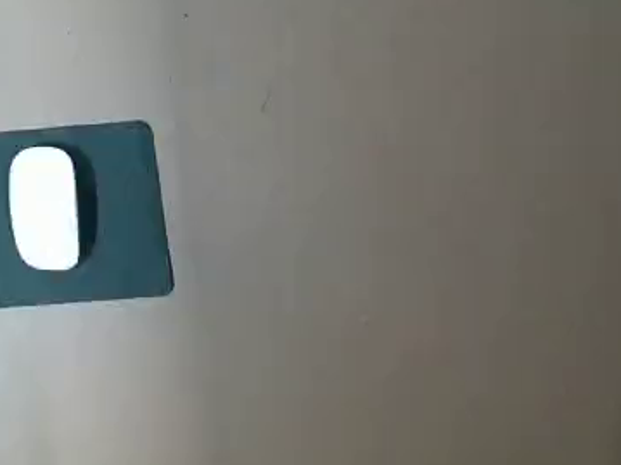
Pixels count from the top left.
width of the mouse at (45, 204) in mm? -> Looks like 62 mm.
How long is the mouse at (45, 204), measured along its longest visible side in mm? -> Roughly 110 mm.
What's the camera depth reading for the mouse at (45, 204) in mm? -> It's about 598 mm away.
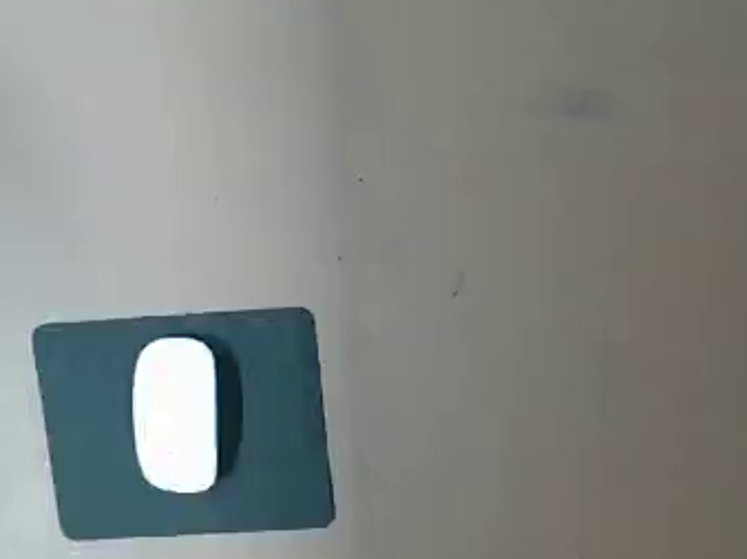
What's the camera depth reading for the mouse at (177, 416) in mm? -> It's about 608 mm away.
